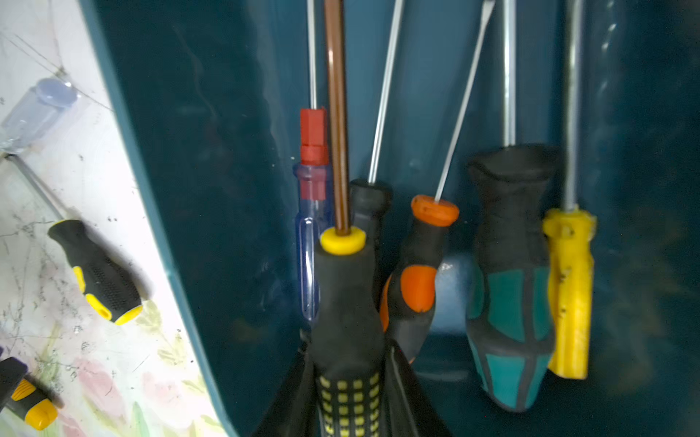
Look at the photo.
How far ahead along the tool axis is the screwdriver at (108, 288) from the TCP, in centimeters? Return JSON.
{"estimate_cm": 6.9}
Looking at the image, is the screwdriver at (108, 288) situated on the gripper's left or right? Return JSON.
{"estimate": "left"}
